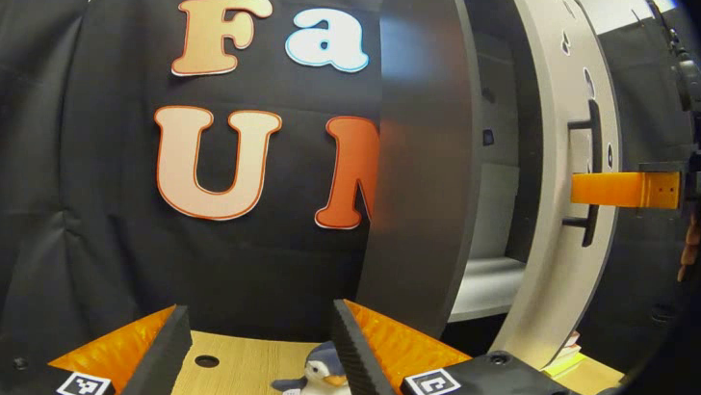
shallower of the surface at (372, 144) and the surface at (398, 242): the surface at (398, 242)
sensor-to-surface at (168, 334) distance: 0.105 m
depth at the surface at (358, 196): 0.747 m
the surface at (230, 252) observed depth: 0.699 m
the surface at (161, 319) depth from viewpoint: 0.117 m
